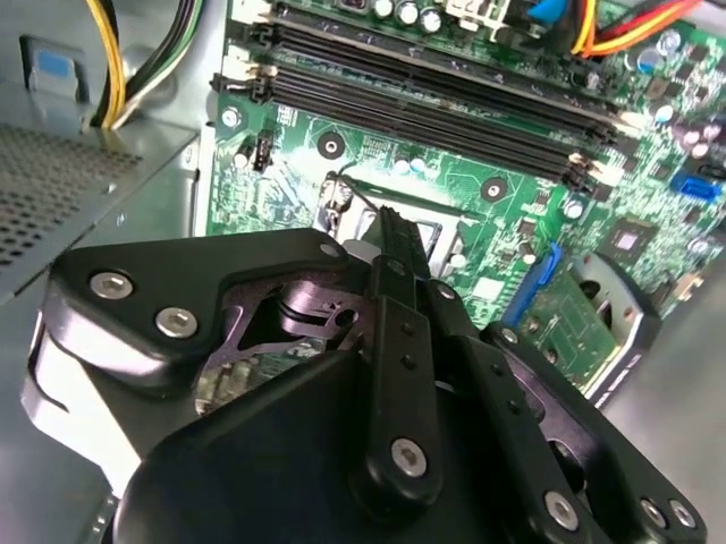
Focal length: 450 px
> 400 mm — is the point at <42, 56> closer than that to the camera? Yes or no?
yes
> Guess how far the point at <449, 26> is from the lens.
Roughly 167 mm from the viewpoint.
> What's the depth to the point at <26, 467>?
117 mm or so.
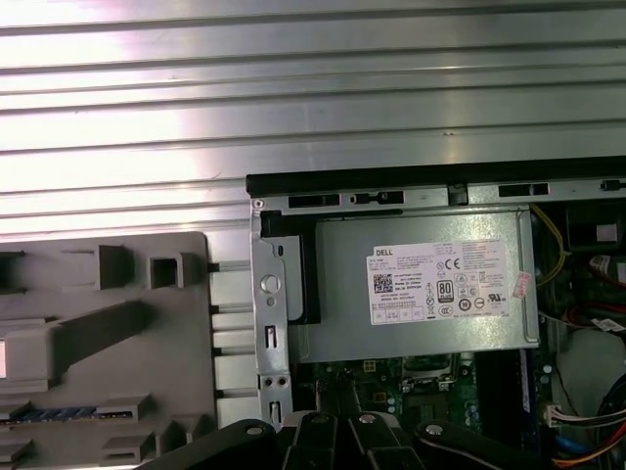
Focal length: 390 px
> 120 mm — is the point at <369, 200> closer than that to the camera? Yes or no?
no
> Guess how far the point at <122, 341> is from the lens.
Roughly 360 mm from the viewpoint.
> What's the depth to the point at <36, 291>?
360 mm or so.
